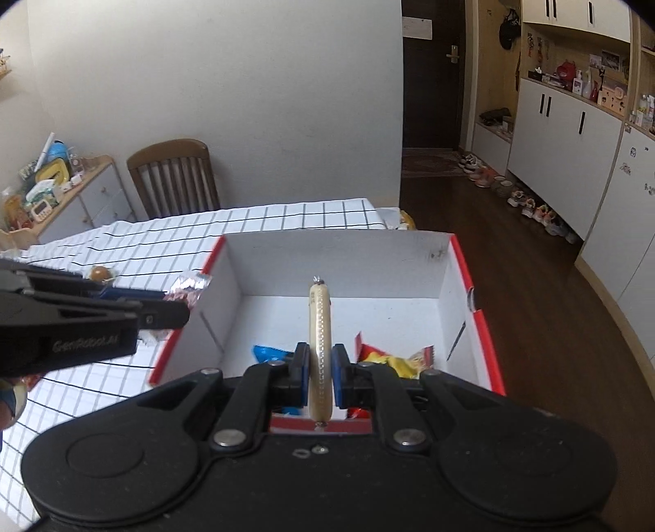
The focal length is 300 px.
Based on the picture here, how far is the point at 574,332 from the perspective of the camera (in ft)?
3.610

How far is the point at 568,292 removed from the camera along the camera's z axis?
1283 mm

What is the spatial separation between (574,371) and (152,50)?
2204 millimetres

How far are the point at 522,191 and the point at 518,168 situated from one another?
7.11 inches

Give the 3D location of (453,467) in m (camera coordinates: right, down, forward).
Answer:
(0.024, 0.035, 0.045)

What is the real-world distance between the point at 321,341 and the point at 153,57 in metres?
1.296

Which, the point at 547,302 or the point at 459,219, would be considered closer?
the point at 547,302

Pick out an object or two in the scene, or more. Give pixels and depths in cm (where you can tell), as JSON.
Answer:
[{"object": "silver wrapper", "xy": [190, 286], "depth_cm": 19.7}, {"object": "blue packet", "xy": [270, 354]}, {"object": "pale sausage stick", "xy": [319, 327], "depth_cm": 14.3}, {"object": "red-and-yellow snack bag", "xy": [396, 362]}, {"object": "paper cup", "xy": [100, 273], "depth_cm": 45.7}]

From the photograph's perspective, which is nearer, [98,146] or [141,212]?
[98,146]

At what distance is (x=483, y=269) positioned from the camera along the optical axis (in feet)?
4.883

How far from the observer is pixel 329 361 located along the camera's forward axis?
0.131m

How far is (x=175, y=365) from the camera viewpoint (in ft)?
0.808

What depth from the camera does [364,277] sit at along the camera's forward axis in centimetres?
37.8

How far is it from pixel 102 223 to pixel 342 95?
1096 mm

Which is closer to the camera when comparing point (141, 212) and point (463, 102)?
point (141, 212)

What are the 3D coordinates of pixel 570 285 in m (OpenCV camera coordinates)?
(1.423, 0.034, 1.315)

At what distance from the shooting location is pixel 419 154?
8.467 feet

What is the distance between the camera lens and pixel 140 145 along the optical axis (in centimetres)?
106.0
